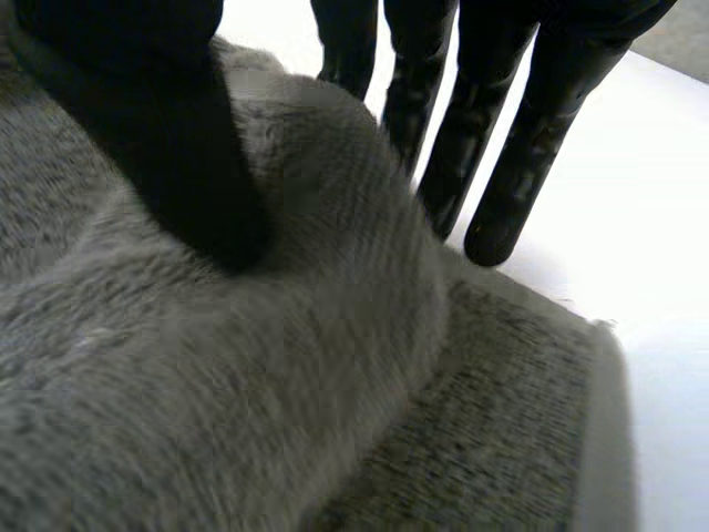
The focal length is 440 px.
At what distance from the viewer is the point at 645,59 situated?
512 millimetres

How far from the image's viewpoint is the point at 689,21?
1.611 feet

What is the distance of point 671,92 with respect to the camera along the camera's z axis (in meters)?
0.461

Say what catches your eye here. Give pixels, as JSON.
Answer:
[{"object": "towel", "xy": [276, 365]}]

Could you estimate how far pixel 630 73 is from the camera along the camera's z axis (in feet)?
1.601

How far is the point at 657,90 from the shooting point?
46.2 cm

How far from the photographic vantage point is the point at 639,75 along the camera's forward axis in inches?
19.08

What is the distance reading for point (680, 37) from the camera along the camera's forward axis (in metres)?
0.501

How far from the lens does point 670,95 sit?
45.6 centimetres
